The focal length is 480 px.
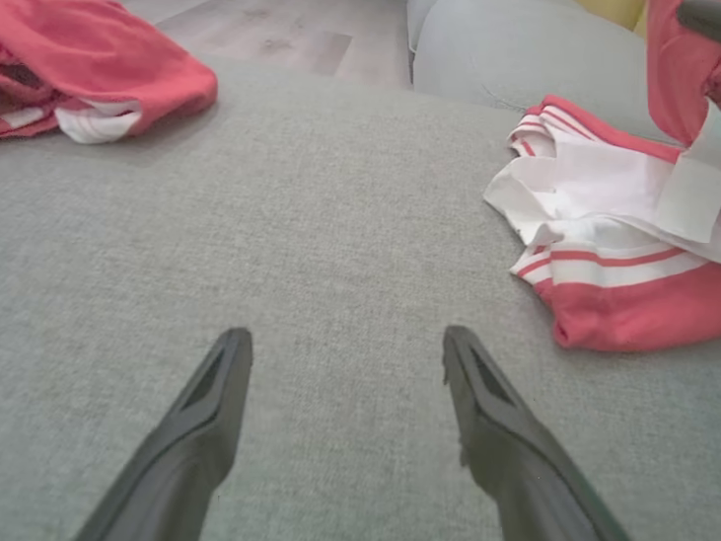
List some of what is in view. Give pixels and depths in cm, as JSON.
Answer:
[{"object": "small white tag", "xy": [704, 179], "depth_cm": 20.3}]

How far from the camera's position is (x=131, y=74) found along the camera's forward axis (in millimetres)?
268

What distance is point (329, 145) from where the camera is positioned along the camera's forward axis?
0.960 feet

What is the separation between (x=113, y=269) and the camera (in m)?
0.186

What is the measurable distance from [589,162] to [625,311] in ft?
0.275

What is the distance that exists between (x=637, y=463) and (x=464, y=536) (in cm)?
7.1

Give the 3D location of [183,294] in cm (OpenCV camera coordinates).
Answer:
(-6.7, 0.9, 18.2)

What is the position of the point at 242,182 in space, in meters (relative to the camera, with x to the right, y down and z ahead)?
(-0.060, -0.044, 0.246)

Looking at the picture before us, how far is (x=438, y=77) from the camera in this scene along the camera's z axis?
961 mm

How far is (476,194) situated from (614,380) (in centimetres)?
12.5

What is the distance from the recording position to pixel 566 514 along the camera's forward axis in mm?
63

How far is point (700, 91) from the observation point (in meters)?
0.204

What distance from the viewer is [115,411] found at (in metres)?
0.144

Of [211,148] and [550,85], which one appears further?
[550,85]

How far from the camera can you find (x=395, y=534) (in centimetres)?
13.3

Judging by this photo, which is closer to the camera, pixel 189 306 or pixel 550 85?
pixel 189 306

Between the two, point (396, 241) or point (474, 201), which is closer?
point (396, 241)

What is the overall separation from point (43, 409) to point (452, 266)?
165 millimetres
